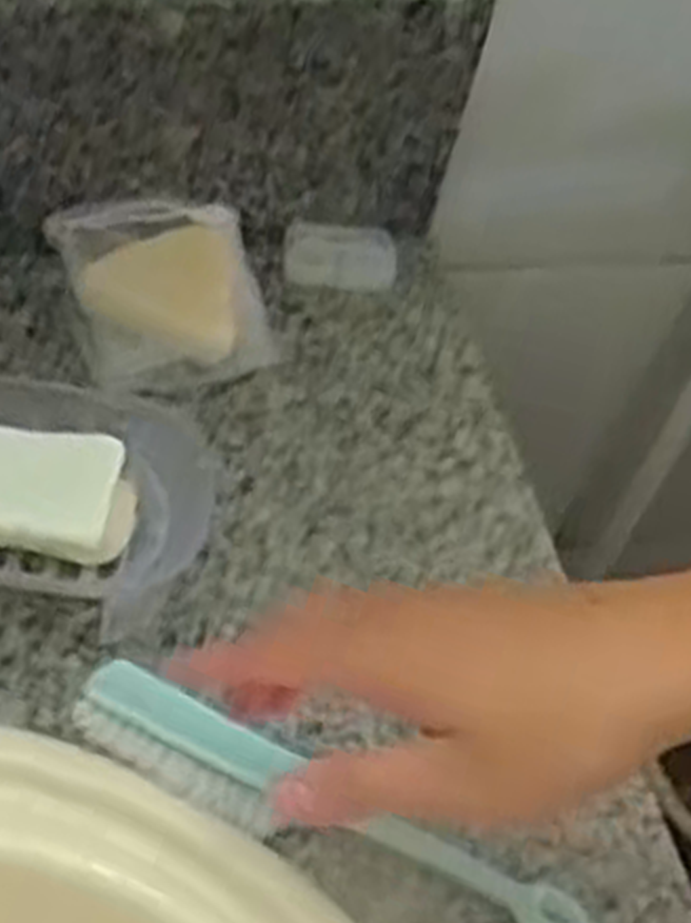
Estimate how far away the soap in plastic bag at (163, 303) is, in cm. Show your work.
Edge pixels: (132, 199), (193, 389)
Actual size ≈ 9.9 cm
Apparent size = √((193 - 132)² + (389 - 199)²) = 200 px
Focal length ≈ 1440 px
Distance from the camera = focal length × actual size / apparent size = 1440 × 9.9 / 200 = 71.3 cm
